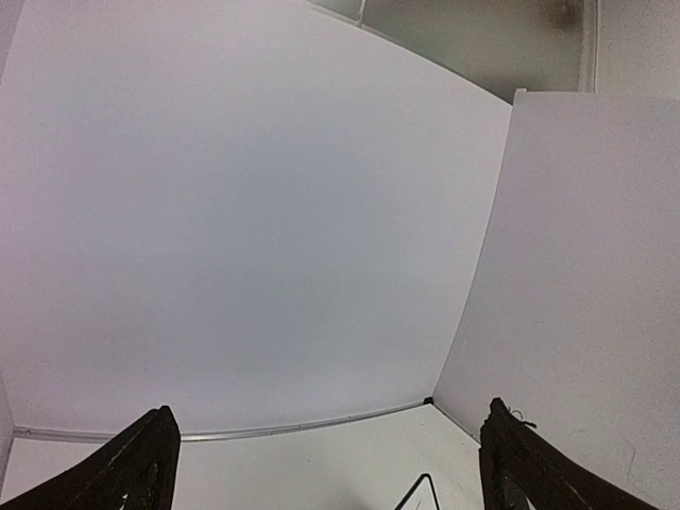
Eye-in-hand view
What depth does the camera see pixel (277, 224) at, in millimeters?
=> 680 millimeters.
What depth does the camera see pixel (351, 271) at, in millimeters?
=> 784 millimeters.
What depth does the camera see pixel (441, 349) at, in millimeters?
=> 1018 millimeters.
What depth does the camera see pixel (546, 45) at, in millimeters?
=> 1105 millimeters.
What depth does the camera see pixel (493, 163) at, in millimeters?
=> 905 millimeters.
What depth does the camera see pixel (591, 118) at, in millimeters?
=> 677 millimeters.
